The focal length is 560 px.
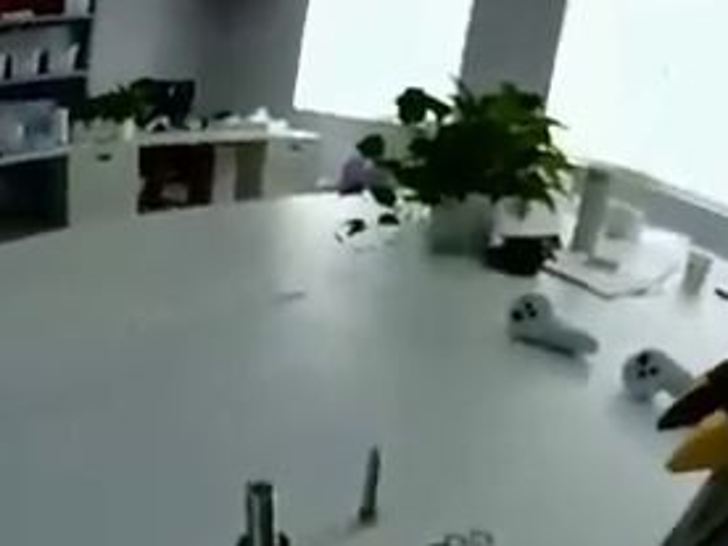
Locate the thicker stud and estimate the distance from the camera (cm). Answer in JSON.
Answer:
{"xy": [262, 531], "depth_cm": 31.2}

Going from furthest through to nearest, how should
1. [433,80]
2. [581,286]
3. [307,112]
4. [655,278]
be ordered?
[307,112] > [433,80] > [655,278] > [581,286]

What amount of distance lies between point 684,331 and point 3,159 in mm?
3103

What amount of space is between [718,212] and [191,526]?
260.9 cm

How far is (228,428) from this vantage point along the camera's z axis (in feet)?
1.576

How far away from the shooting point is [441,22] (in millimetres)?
3485

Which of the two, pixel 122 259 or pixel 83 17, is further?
pixel 83 17

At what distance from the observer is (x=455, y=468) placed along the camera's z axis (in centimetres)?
45.5

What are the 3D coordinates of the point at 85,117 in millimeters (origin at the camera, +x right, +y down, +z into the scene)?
(-1802, -1109, 3262)

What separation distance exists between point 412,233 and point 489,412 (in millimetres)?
737

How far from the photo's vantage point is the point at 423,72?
3654mm

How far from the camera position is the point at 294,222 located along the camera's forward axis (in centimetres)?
124.4

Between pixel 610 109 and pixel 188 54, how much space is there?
436.0 cm

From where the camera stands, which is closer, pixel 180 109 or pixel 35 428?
pixel 35 428

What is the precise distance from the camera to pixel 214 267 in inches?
35.73

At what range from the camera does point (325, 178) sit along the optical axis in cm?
430.1

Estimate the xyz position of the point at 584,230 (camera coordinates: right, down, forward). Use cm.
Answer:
(52.0, -11.9, 127.3)

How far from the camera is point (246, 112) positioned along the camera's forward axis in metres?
5.140

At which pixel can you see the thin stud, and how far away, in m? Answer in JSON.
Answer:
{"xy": [370, 486], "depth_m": 0.373}
